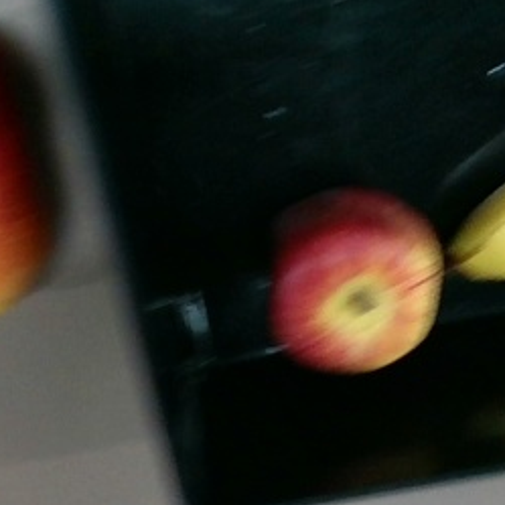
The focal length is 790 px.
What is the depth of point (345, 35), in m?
0.312
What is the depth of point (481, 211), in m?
0.324
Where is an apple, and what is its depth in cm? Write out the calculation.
Position in the image: (359, 256)
Edge pixels: (349, 371), (364, 189)
Apparent size = √((364 - 349)² + (371 - 189)²) = 183 px
True size ≈ 7.3 cm
Depth = focal length · true size / apparent size = 790 · 7.3 / 183 = 31.5 cm
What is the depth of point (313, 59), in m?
0.317
